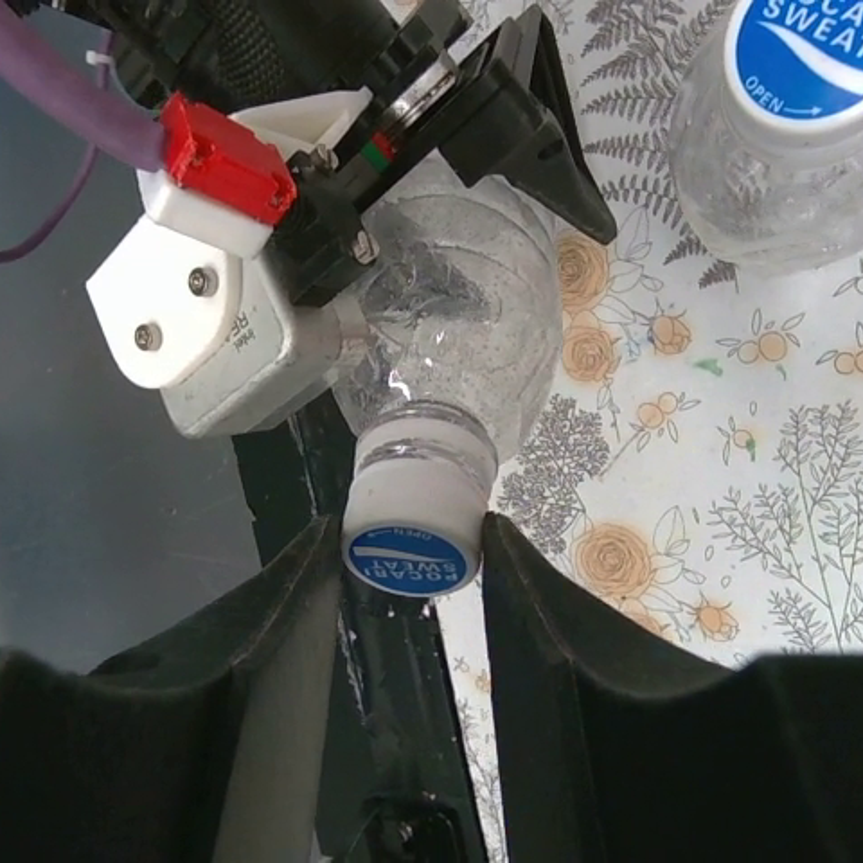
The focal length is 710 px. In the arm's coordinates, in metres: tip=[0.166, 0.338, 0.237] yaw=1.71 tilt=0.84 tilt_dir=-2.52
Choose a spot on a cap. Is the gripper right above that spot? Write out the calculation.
Cap: at (817, 71)
Spot straight below the gripper: (413, 530)
Offset right in the image: about 0.069 m
Offset up in the image: about 0.082 m
Image right, in the arm's axes = (cos(yaw), sin(yaw)) = (cos(1.71), sin(1.71)) = (-0.139, 0.990)
Image up, in the arm's axes = (-sin(yaw), cos(yaw)) = (-0.990, -0.139)
Move = offset right * image right + offset up * image up = 0.069 * (-0.139, 0.990) + 0.082 * (-0.990, -0.139) = (-0.091, 0.057) m
Target = tip + move = (0.166, 0.338) + (-0.091, 0.057) = (0.075, 0.395) m
Distance to move = sqrt((-0.091)^2 + 0.057^2) = 0.107 m
Lined up (within 0.02 m)? 0.107 >= 0.02, so no
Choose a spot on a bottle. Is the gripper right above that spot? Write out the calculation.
Bottle: at (811, 133)
Spot straight below the gripper: (413, 530)
Offset right in the image: about 0.069 m
Offset up in the image: about 0.074 m
Image right, in the arm's axes = (cos(yaw), sin(yaw)) = (cos(1.71), sin(1.71)) = (-0.139, 0.990)
Image up, in the arm's axes = (-sin(yaw), cos(yaw)) = (-0.990, -0.139)
Move = offset right * image right + offset up * image up = 0.069 * (-0.139, 0.990) + 0.074 * (-0.990, -0.139) = (-0.083, 0.058) m
Target = tip + move = (0.166, 0.338) + (-0.083, 0.058) = (0.083, 0.396) m
Distance to move = sqrt((-0.083)^2 + 0.058^2) = 0.101 m
Lined up (within 0.02 m)? 0.101 >= 0.02, so no
